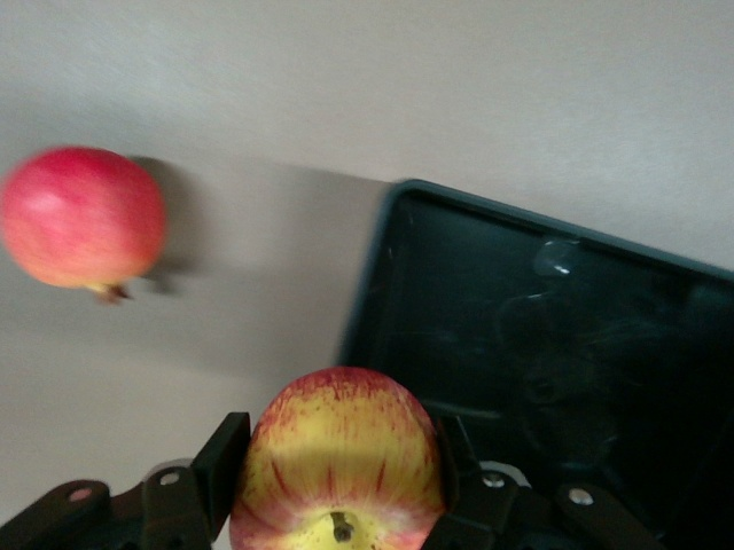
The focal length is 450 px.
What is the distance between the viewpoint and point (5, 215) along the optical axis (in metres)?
0.218

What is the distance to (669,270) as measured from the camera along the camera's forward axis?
0.301 meters

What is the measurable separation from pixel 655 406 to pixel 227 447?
327mm

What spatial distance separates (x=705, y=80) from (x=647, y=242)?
0.331 feet

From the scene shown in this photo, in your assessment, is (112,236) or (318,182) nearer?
(112,236)

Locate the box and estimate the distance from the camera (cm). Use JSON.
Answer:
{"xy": [539, 344], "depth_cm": 31.4}

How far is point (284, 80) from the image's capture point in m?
0.263

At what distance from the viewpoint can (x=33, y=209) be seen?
0.212 m

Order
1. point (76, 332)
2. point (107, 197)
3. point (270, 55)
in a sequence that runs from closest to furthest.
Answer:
1. point (107, 197)
2. point (270, 55)
3. point (76, 332)

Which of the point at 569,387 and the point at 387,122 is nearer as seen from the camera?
the point at 387,122

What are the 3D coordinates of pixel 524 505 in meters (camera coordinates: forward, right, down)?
(0.108, 0.038, 0.055)

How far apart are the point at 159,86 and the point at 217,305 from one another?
14.0 cm

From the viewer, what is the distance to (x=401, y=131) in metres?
0.272

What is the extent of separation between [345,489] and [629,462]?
1.043 feet

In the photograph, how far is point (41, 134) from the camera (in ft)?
0.880

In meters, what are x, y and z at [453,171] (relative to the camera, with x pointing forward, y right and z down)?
(0.279, 0.052, -0.068)

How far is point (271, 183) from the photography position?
11.00 inches

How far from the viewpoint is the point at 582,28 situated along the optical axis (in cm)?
25.7

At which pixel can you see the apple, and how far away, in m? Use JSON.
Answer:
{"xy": [337, 458], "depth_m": 0.122}
